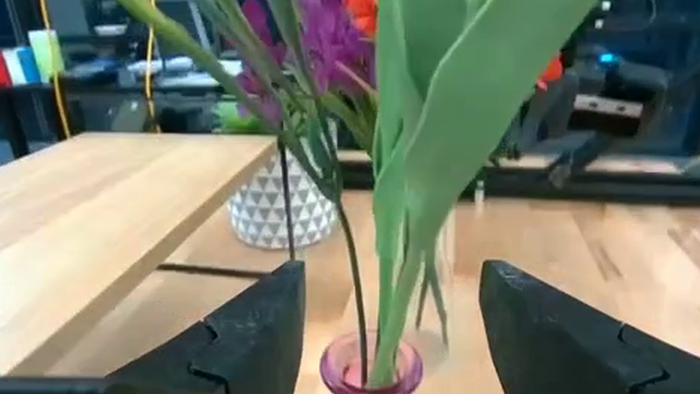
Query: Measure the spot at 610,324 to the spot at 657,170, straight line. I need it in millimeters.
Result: Approx. 720 millimeters.
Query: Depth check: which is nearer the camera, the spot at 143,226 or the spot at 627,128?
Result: The spot at 143,226.
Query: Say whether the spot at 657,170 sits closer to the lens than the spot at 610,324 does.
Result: Nope.
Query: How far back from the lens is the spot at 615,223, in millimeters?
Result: Approx. 586 millimeters.
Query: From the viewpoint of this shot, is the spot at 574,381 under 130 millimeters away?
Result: Yep.
